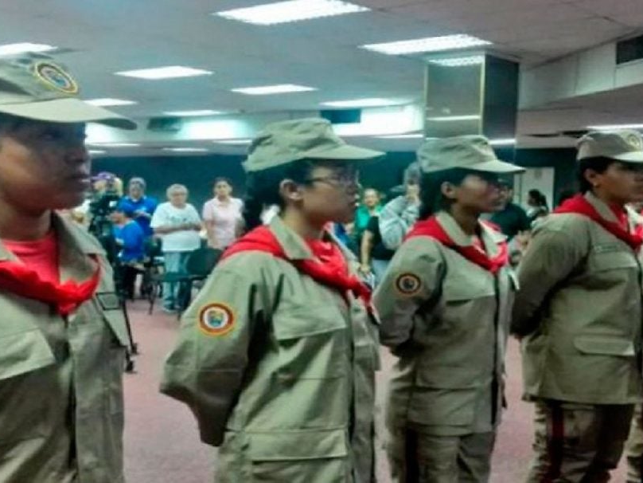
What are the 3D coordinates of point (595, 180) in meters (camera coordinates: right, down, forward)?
(0.98, -0.22, 3.08)

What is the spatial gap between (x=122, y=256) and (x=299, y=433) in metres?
7.00

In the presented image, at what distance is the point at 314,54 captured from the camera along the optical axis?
7.77 metres

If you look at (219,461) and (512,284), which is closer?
(219,461)

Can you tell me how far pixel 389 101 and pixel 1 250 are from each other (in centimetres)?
1055

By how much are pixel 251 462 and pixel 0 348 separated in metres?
0.69

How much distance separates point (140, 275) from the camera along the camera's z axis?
10076 millimetres

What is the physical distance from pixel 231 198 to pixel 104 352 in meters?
7.34

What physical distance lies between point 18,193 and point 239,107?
37.4 feet

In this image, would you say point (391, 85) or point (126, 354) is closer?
point (126, 354)

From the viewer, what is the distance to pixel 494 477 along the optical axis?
374cm

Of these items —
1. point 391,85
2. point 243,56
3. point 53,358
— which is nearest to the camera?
point 53,358

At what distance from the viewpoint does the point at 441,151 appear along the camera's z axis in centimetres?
278

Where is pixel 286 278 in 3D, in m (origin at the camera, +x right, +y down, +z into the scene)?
(-0.08, 0.08, 1.92)

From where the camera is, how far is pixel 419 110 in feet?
39.0

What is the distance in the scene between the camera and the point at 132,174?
879 inches

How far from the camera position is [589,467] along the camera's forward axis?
2.91 m

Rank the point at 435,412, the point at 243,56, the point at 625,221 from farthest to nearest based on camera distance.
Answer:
the point at 243,56 → the point at 625,221 → the point at 435,412

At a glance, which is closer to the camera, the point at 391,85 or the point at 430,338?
the point at 430,338

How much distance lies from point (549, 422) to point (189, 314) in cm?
159

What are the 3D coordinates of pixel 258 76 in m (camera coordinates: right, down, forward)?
(-0.68, -1.78, 9.37)

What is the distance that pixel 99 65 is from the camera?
28.6 feet

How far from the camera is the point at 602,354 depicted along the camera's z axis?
9.39ft
